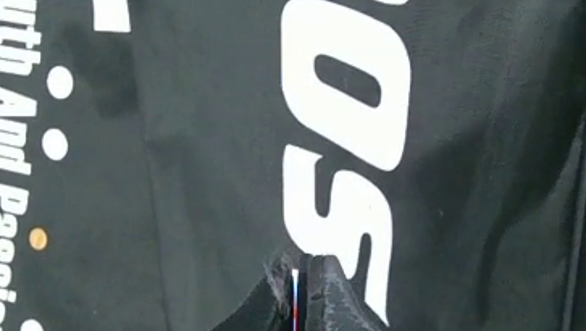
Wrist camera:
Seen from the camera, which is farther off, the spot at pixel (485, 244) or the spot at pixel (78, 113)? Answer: I think the spot at pixel (78, 113).
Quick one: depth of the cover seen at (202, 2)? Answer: Depth: 24.1 centimetres.
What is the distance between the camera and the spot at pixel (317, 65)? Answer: 22.6 centimetres.
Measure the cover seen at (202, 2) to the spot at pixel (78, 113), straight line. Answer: The distance is about 6.8 centimetres.
